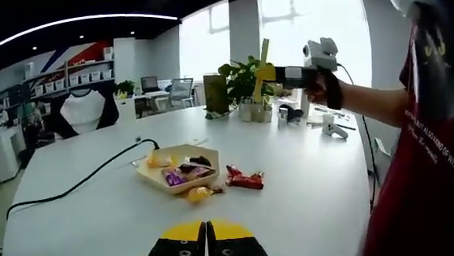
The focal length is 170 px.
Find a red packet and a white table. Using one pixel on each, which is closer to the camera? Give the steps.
Red packet: pixel (244, 179), depth ≈ 37.2 cm
White table: pixel (89, 228), depth ≈ 23.1 cm
Compare the depths: 23.1 < 37.2
Closer to the camera: white table
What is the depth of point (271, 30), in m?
2.09
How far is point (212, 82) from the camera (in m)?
1.05
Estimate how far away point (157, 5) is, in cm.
265.1
